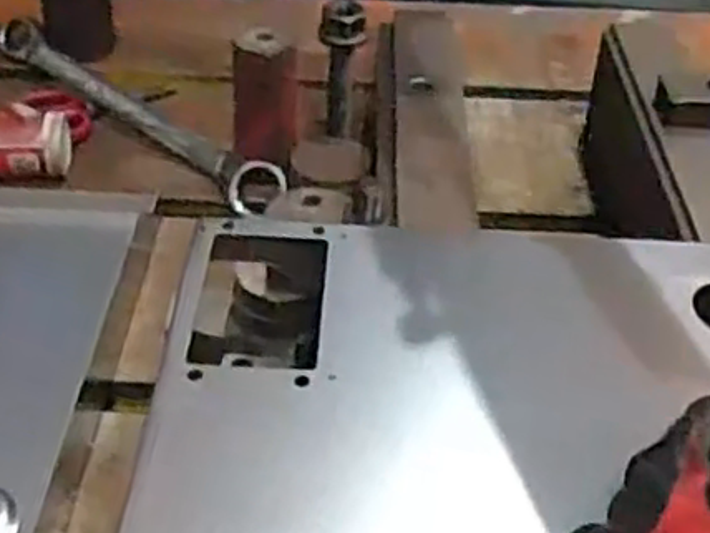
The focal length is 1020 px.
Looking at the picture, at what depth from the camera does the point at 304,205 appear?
52.2cm

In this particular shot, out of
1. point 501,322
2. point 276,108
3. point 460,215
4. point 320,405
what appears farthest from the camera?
point 276,108

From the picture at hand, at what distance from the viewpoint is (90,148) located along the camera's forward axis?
0.656 metres

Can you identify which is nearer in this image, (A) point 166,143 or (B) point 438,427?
(B) point 438,427

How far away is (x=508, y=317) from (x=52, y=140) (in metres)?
0.358

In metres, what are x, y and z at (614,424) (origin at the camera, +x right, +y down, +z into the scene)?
(0.086, 0.052, 0.349)

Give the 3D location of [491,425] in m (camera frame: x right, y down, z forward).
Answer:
(0.045, 0.052, 0.344)

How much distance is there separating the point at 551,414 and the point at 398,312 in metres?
0.066

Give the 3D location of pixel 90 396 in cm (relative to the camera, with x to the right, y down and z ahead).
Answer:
(-11.5, 5.6, 45.2)

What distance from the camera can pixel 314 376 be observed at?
35.0cm

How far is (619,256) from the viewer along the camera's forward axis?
1.325 ft

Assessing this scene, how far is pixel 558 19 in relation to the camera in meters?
0.830

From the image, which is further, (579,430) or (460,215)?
(460,215)

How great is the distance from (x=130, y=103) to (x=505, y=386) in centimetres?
41.9

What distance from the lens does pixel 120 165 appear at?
2.093ft

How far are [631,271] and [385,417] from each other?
120 millimetres

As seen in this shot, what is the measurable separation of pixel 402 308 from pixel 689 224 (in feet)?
0.637

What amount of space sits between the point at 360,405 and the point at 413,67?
0.313 meters

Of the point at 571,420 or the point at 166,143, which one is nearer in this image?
the point at 571,420

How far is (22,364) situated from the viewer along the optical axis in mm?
528

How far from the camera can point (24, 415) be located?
51.1cm

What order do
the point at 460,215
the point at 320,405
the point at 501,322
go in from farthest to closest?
the point at 460,215 > the point at 501,322 > the point at 320,405

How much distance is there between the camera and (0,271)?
0.568 m
